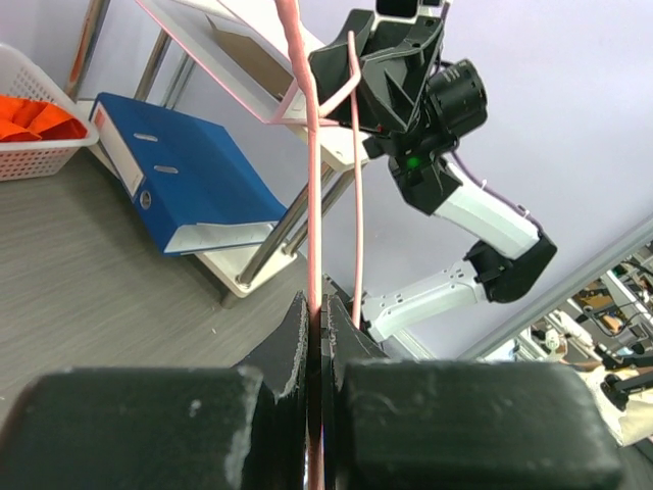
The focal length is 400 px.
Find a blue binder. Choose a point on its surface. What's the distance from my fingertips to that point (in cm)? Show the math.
Where the fingertips would meet: at (318, 296), depth ≈ 14.9 cm
Blue binder: at (198, 194), depth ≈ 66.0 cm
Forward = object depth - fingertip depth = 66.0 - 14.9 = 51.1 cm
Right of the fingertips ≈ -21.0 cm
Down from the fingertips ≈ -10.5 cm
Straight-line distance = sqrt(forward^2 + right^2 + down^2) = sqrt(51.1^2 + (-21.0)^2 + (-10.5)^2) = 56.2 cm
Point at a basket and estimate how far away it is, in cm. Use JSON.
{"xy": [26, 158], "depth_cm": 58.9}
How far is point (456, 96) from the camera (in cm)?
40.5
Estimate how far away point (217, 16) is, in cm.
64.3
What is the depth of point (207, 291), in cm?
71.6
